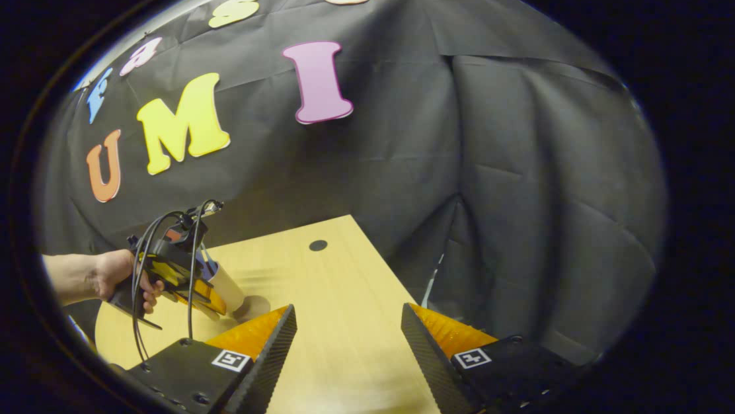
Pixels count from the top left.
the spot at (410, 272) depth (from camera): 103 centimetres.
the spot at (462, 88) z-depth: 67 centimetres.
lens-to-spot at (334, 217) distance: 78 centimetres.
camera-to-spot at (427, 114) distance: 74 centimetres.
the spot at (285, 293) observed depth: 41 centimetres.
